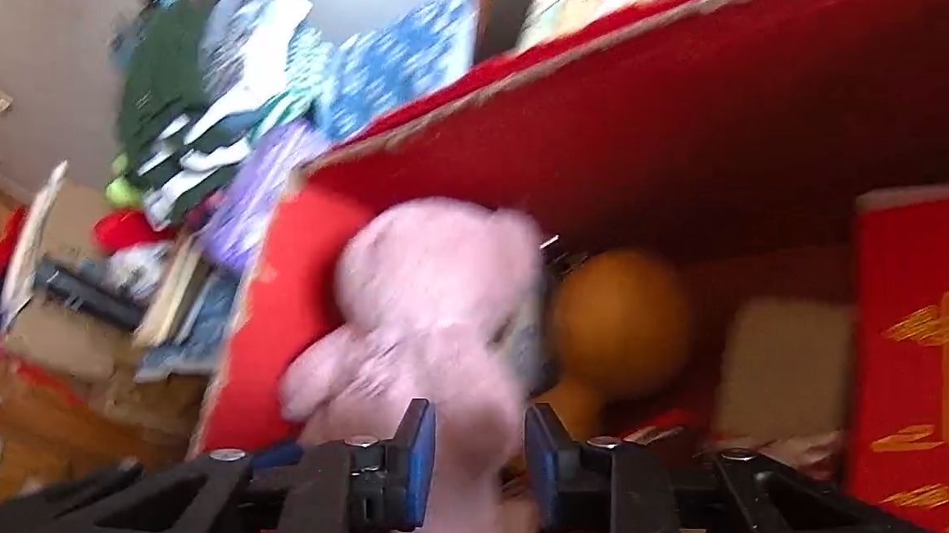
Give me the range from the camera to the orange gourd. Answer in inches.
Close to 7.9 inches.
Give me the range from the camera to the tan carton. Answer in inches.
Close to 7.0 inches.
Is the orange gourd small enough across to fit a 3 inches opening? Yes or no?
Yes
